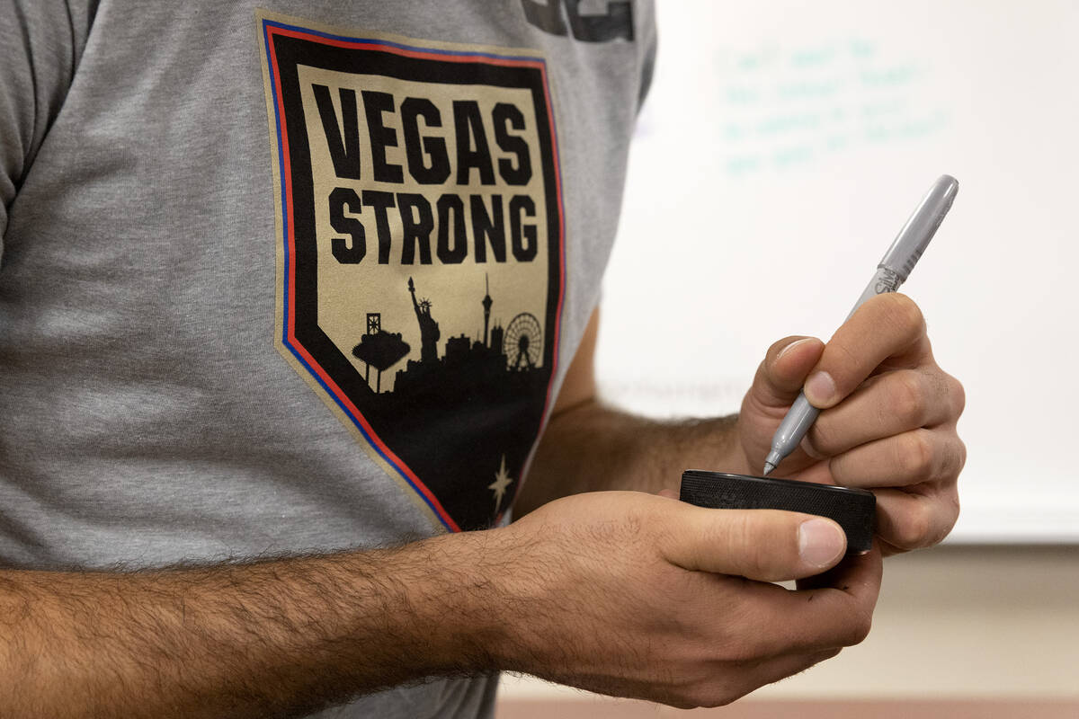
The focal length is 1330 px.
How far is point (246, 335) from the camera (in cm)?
53.6
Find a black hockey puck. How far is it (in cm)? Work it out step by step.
Pixel: (787, 499)
Edge pixels: (683, 480), (875, 517)
Apparent span = √((875 - 683)² + (517 - 480)²) = 196 px
Real span ≈ 7.2 cm
Distance from the camera = focal length × real span / apparent span = 1330 × 7.2 / 196 = 48.9 cm
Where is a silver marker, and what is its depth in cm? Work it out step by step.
Pixel: (876, 285)
Edge pixels: (764, 472), (951, 177)
Apparent span = √((951 - 764)² + (472 - 177)²) = 349 px
Real span ≈ 14.3 cm
Distance from the camera = focal length × real span / apparent span = 1330 × 14.3 / 349 = 54.5 cm
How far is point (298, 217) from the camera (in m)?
0.54
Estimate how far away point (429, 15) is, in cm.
60.0
